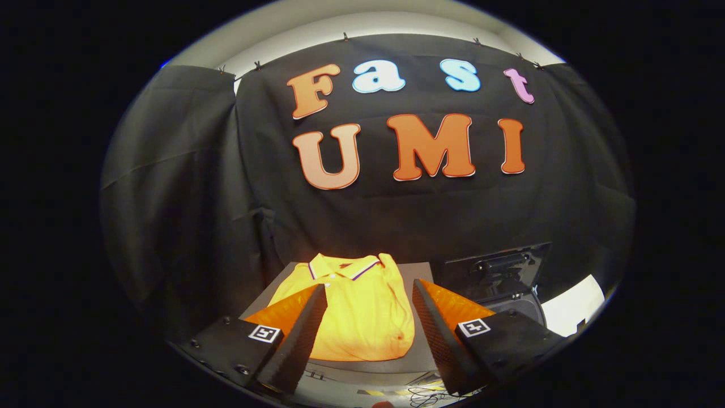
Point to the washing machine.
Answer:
(521, 306)

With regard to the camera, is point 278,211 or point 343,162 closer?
point 343,162

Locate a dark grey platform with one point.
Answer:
[416,272]

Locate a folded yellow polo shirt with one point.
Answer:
(362, 309)

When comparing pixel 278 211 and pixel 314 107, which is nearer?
pixel 314 107

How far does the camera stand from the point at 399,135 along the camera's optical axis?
0.692m

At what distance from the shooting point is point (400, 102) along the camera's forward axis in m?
0.655

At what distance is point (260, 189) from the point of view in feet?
2.909

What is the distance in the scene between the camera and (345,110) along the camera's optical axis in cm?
70.1

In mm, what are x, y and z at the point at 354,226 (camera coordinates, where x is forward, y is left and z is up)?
(907, 65, -82)

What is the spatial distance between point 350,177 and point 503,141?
2.493 feet

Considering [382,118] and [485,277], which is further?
[382,118]

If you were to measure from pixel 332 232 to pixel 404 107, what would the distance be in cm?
76.7

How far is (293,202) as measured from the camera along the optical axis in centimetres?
92.4

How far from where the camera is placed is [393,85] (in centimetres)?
63.2

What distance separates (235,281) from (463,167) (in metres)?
1.298

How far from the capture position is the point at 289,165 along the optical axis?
84.0 cm

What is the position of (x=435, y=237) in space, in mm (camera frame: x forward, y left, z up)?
(848, -327, -140)

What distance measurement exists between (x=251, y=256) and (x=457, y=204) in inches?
43.32

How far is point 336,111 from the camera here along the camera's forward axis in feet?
2.324
